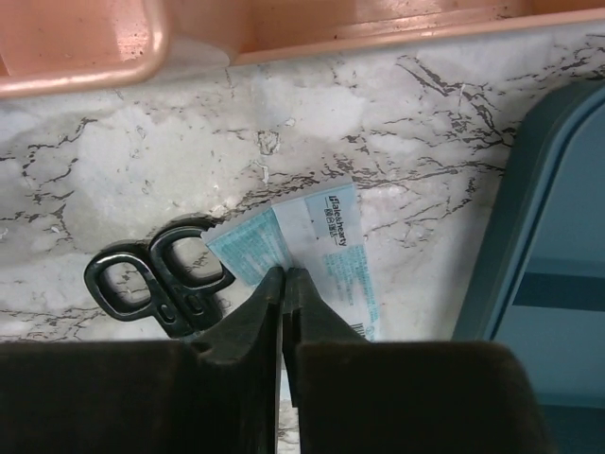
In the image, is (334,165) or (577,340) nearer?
(334,165)

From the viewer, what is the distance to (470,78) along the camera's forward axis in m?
0.121

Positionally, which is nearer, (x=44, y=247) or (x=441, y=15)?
(x=441, y=15)

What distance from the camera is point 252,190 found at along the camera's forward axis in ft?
0.451

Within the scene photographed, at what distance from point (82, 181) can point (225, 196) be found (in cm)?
5.3

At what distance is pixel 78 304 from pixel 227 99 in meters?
0.110

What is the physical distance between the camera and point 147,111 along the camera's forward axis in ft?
0.413

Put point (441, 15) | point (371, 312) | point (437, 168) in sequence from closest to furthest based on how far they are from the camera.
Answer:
point (441, 15), point (437, 168), point (371, 312)

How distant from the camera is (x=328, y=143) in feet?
0.428

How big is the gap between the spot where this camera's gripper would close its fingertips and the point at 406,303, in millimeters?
53

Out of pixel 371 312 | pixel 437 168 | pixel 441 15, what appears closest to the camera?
pixel 441 15

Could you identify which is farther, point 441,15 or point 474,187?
point 474,187

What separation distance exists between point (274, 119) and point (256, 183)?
2.4 centimetres

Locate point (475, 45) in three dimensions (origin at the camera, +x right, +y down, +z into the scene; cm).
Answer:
(5.5, -5.8, 11.7)

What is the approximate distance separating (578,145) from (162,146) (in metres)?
0.146

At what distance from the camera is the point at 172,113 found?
0.414 ft

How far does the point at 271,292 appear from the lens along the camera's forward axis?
112 mm

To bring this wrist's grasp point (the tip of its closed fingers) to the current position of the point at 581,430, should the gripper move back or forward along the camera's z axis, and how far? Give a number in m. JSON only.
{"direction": "forward", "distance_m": 0.023}

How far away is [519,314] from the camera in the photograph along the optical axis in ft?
0.524

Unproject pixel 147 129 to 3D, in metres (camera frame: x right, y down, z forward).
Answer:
(-0.054, -0.034, 0.128)

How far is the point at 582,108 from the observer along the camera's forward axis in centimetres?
10.0

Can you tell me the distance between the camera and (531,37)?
11.6 centimetres

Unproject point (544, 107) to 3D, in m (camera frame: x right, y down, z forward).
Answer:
(0.077, -0.039, 0.118)

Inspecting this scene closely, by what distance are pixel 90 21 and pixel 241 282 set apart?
0.337ft

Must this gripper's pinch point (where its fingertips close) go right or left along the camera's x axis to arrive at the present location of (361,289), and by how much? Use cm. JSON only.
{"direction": "right", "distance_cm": 3.1}

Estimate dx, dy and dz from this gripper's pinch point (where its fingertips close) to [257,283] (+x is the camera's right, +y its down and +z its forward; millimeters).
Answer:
(-12, 4, 2)
